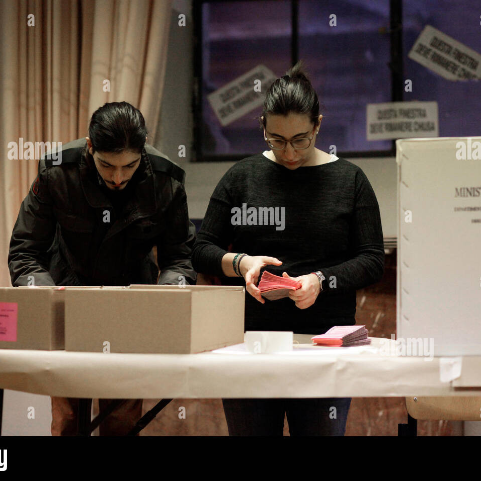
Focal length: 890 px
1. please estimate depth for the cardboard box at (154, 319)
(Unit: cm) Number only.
204.2
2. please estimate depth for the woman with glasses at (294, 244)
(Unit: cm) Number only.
250.6
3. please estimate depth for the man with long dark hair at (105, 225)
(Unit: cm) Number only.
268.0
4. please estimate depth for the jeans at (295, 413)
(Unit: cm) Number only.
235.7
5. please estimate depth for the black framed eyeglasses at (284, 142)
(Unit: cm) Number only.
248.4
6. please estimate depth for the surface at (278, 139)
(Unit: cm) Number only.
248.7
